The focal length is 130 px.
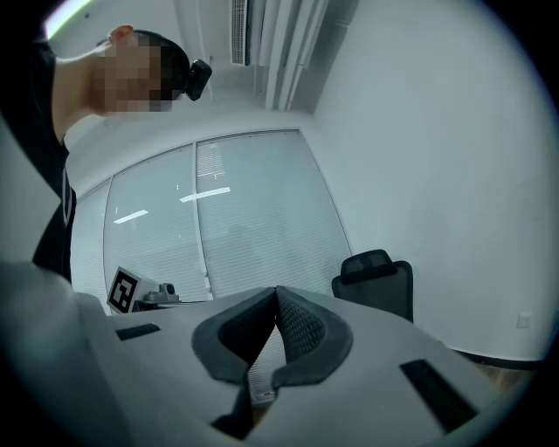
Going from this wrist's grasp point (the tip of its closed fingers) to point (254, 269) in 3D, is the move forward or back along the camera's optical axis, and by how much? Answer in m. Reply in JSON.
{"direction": "forward", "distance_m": 0.740}

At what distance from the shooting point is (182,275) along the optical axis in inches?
29.63

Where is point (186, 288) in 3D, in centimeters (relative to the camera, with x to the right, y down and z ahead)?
(-63.3, 46.2, 73.2)

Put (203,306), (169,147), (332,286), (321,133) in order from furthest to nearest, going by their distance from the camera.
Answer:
(321,133), (169,147), (332,286), (203,306)

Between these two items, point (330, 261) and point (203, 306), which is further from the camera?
point (330, 261)

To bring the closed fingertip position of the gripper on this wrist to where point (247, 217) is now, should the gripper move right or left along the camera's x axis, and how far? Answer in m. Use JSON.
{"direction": "left", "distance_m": 0.223}

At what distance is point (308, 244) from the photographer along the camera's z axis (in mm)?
954

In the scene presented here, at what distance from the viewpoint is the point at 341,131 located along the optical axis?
102.8 cm

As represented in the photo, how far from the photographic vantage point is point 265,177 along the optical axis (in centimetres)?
105.7

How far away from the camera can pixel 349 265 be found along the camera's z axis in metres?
0.794

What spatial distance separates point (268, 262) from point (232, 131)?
129.0 cm

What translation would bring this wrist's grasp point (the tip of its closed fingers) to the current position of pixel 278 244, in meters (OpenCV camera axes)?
(-0.001, 0.116, 0.811)

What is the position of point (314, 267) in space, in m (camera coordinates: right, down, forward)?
(0.258, 0.340, 0.911)

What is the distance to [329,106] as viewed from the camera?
1069 mm

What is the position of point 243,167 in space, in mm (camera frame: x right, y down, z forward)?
(-308, -460, 1059)

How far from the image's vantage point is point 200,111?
47.10 inches

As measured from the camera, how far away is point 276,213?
0.983 metres

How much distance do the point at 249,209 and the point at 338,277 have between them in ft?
2.682

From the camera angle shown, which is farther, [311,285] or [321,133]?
[321,133]

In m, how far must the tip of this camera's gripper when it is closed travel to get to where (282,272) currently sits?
0.820

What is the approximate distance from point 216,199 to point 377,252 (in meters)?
1.176

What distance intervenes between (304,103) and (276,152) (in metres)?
1.064

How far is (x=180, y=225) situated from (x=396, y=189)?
4.992 ft

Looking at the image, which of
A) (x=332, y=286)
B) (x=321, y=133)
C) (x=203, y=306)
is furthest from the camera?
(x=321, y=133)

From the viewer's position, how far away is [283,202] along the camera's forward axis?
40.13 inches

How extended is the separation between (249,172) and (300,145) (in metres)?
0.627
